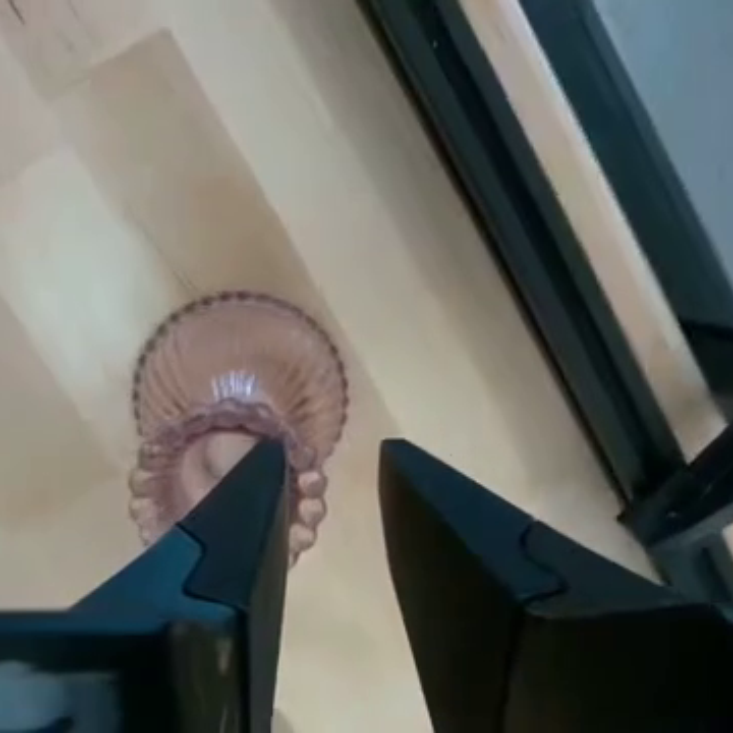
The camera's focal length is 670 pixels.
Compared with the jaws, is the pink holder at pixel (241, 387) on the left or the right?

left

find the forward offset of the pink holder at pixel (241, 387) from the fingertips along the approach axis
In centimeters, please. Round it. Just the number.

10

